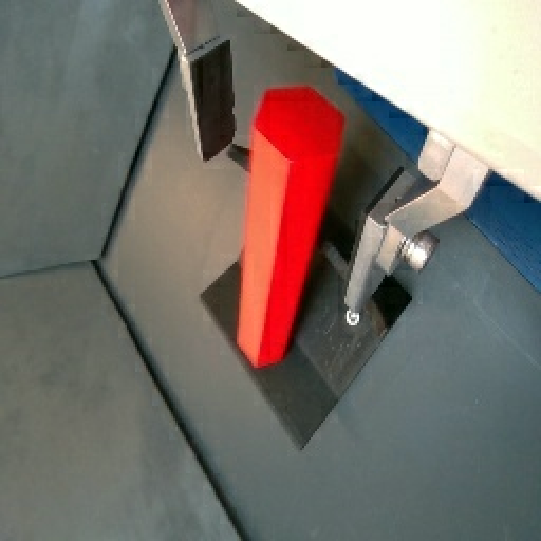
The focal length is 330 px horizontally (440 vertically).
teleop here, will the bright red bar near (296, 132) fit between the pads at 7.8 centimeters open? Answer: yep
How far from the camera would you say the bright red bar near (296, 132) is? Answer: Roughly 0.134 meters from the viewpoint.
